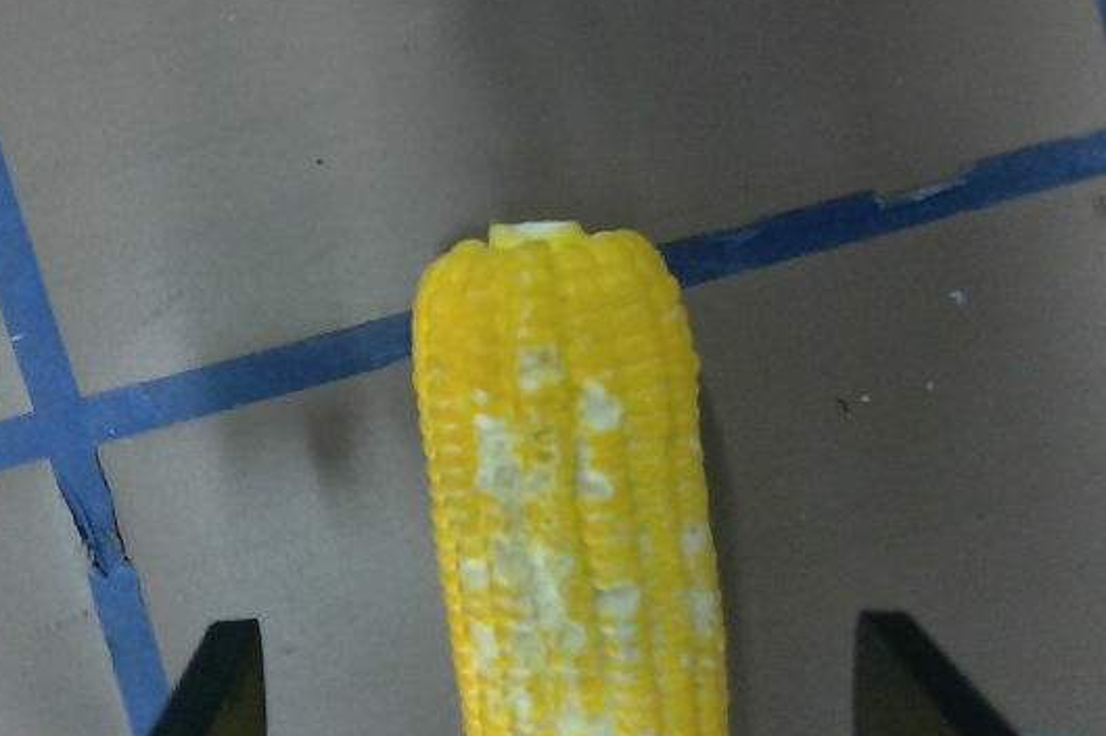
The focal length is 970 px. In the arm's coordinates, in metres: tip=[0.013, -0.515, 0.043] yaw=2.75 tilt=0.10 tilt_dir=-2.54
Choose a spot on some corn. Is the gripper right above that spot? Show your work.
Corn: at (563, 496)
Going straight down, the gripper lands at: (551, 640)
Error right in the image ≈ 0.002 m
Error up in the image ≈ 0.025 m
Image right, in the arm's axes = (cos(yaw), sin(yaw)) = (cos(2.75), sin(2.75)) = (-0.924, 0.382)
Image up, in the arm's axes = (-sin(yaw), cos(yaw)) = (-0.382, -0.924)
Move = error right * image right + error up * image up = 0.002 * (-0.924, 0.382) + 0.025 * (-0.382, -0.924) = (-0.011, -0.022) m
New position = tip + move = (0.013, -0.515) + (-0.011, -0.022) = (0.002, -0.537) m
Distance to move = sqrt((-0.011)^2 + (-0.022)^2) = 0.025 m
Lined up (within 0.02 m)? 0.025 >= 0.02, so no
